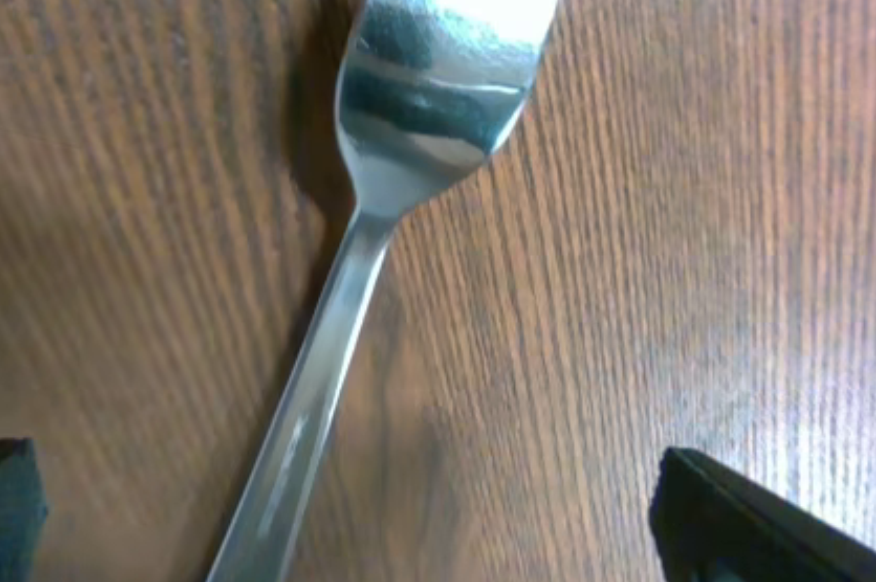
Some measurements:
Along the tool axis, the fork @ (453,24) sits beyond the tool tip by 0.023 metres.
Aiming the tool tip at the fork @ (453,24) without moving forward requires 0.015 metres right and 0.058 metres up.
